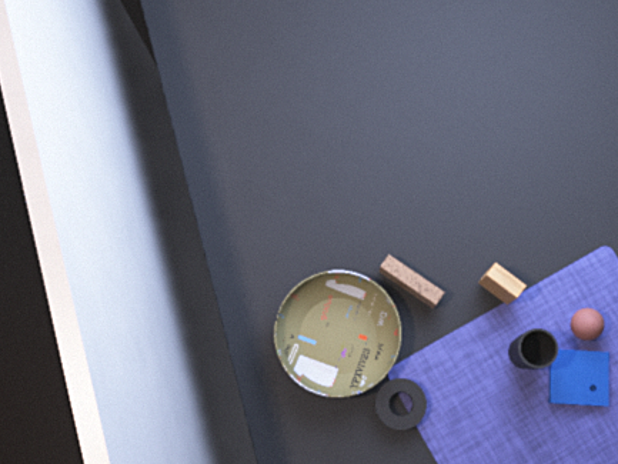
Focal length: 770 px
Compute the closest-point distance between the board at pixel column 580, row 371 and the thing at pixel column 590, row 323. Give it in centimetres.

1.4

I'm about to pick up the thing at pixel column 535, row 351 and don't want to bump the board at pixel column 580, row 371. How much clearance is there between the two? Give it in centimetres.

1.0

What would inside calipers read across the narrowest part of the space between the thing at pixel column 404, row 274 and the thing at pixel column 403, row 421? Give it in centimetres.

10.1

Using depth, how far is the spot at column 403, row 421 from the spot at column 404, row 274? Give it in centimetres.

19.0

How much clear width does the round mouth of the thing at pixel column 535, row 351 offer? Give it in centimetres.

4.4

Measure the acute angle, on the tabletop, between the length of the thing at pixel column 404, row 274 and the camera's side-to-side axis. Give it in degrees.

35

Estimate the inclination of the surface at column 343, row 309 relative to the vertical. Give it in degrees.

90

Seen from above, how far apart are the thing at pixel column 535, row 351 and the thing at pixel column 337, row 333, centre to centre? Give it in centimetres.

24.8

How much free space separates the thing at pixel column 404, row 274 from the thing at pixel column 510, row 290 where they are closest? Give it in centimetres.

5.3

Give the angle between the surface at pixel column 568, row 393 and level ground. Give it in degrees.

0

